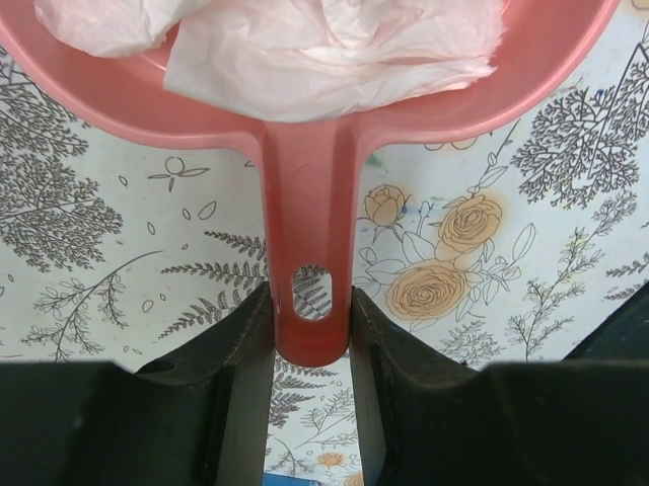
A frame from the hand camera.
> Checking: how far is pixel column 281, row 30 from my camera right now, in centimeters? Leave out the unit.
10
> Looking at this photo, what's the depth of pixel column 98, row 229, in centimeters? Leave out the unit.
15
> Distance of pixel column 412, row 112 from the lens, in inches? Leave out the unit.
4
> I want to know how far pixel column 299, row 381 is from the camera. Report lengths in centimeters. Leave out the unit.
22
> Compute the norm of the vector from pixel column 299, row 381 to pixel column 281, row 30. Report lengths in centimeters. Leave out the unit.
18
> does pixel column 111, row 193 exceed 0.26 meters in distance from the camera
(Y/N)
N.
